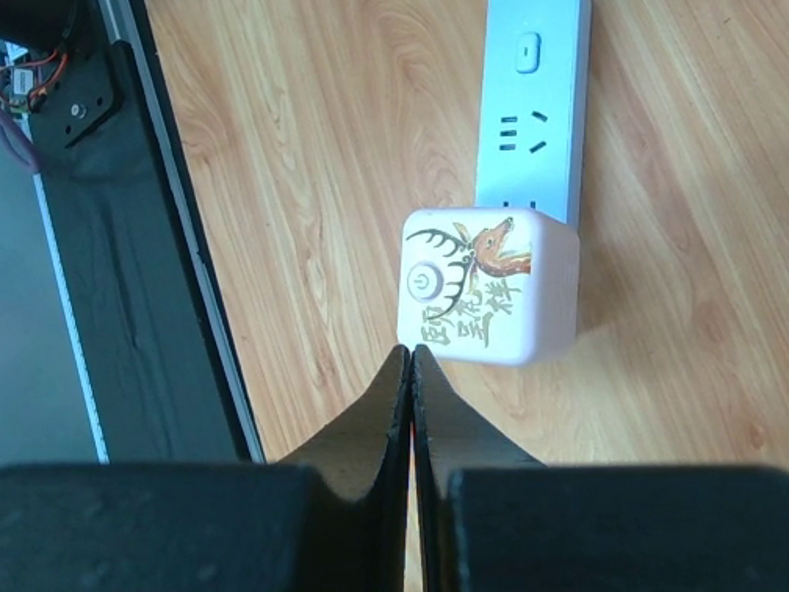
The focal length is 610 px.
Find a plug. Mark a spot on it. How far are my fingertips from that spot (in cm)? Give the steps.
Where the fingertips would meet: pixel (411, 367), depth ≈ 14.9 cm
Plug: pixel (533, 126), depth ≈ 27.0 cm
Forward = object depth - fingertip depth = 27.0 - 14.9 = 12.1 cm
Right of the fingertips ≈ 5.3 cm
Down from the fingertips ≈ -9.1 cm
Total distance = sqrt(forward^2 + right^2 + down^2) = sqrt(12.1^2 + 5.3^2 + (-9.1)^2) = 16.0 cm
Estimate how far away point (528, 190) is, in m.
0.27
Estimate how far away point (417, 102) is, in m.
0.33
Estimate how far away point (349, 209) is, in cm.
34.7
